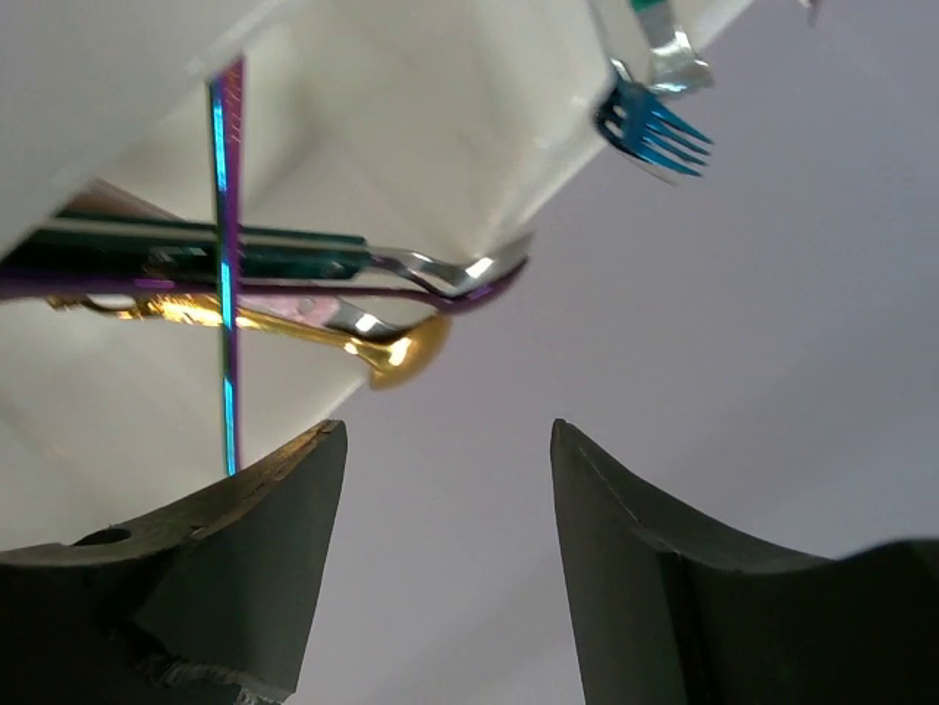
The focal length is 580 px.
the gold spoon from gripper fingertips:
6.5 cm
